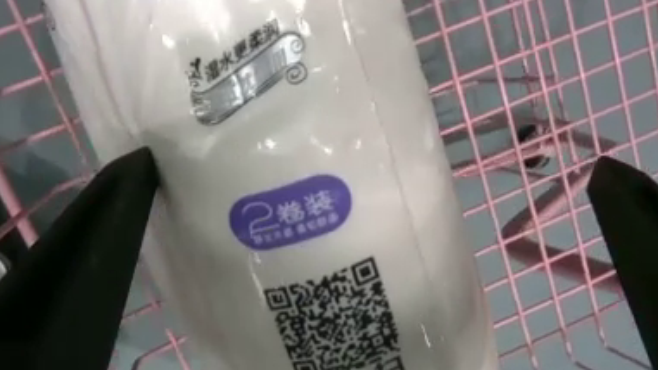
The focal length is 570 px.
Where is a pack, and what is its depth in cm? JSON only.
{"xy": [277, 197], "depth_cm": 11.9}
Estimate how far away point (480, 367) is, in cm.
14.1
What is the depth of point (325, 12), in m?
0.11
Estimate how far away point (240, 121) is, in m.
0.12
